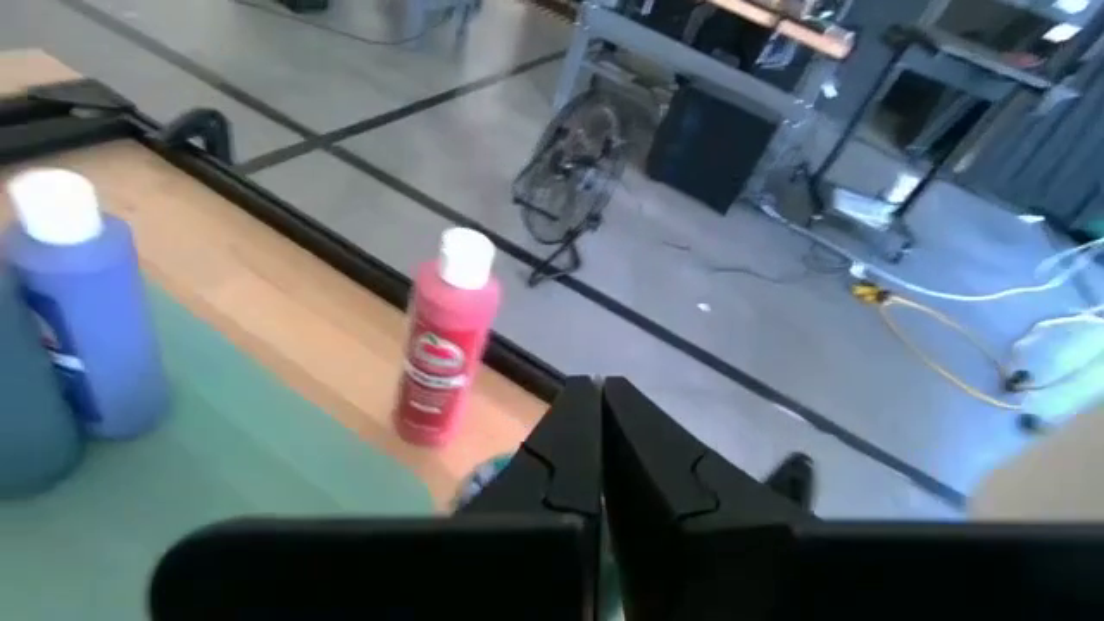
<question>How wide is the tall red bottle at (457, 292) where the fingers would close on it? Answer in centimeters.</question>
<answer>4.6</answer>
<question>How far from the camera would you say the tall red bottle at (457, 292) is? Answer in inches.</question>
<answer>12.3</answer>
